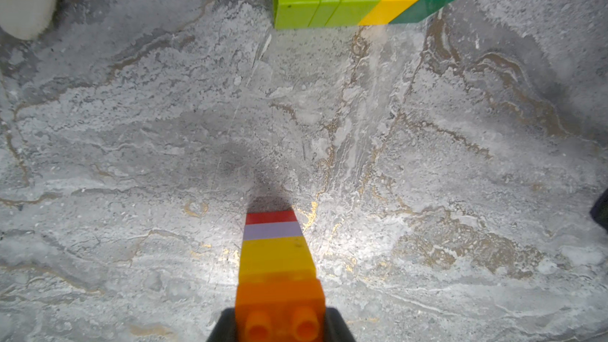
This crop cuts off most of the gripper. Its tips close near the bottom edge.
### How far is it from the fingertips to the narrow column @ x=278, y=258?
0.9 inches.

